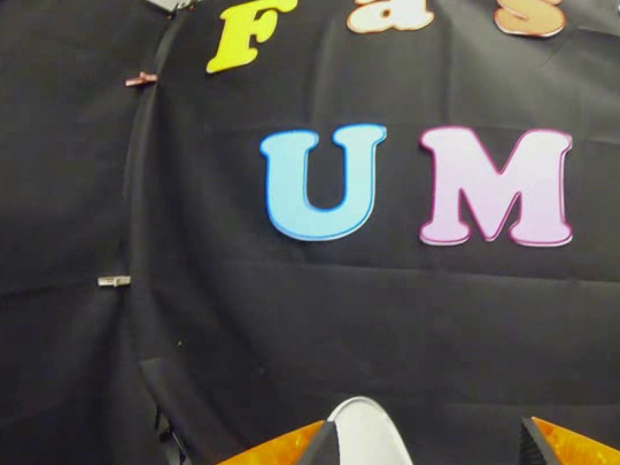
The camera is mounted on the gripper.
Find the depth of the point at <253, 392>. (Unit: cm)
Somewhere near 110.5 centimetres.
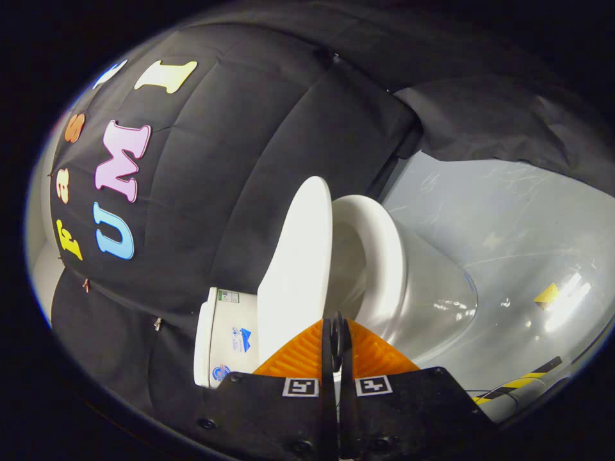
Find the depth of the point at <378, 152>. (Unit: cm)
Somewhere near 85.1 centimetres.
